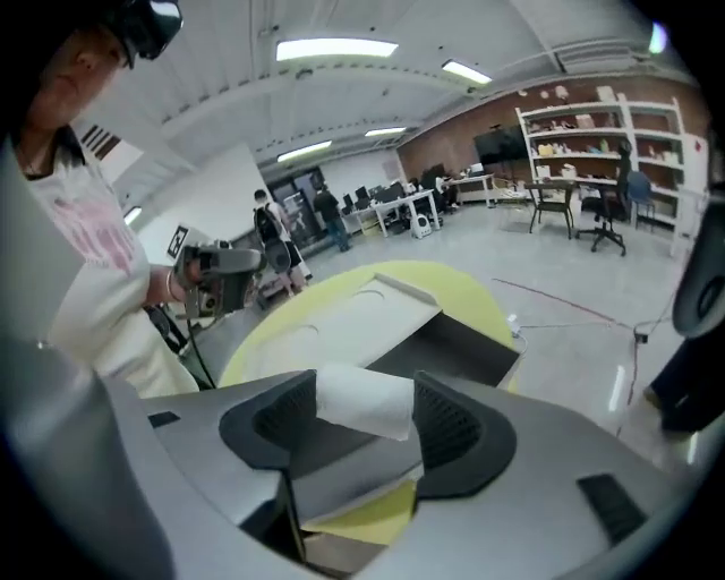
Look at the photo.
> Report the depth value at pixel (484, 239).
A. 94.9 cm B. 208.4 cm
B.
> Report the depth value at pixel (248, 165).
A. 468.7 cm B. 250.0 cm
B.
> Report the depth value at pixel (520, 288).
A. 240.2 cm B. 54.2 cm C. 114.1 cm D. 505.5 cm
C.
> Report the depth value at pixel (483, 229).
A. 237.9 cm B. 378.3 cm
A.
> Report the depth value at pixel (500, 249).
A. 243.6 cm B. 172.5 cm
B.
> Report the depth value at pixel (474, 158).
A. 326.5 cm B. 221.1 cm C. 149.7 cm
A.
